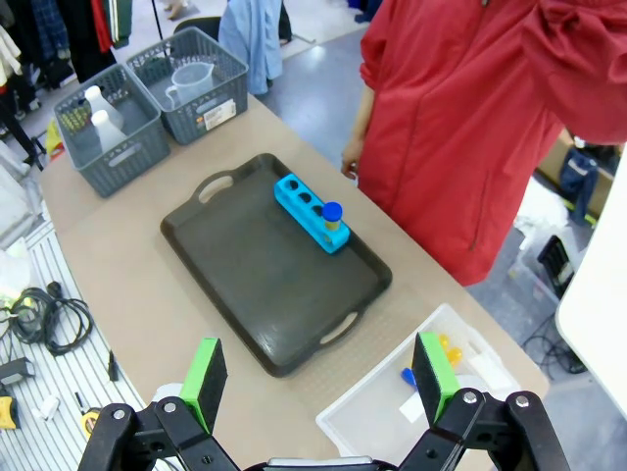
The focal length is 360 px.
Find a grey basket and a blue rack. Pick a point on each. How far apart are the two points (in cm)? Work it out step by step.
Grey basket: at (190, 120), depth: about 73.1 cm
Blue rack: at (292, 193), depth: about 66.6 cm
Difference in the image plane: about 29.7 cm
Depth difference = 73.1 - 66.6 = 6.5 cm
Total distance = sqrt(difference in the image plane^2 + depth difference^2) = sqrt(29.7^2 + 6.5^2) = 30.4 cm
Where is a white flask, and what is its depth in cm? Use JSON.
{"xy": [94, 97], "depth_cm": 68.5}
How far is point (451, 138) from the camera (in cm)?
53.7
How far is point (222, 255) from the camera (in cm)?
66.5
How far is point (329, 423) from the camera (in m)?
0.545
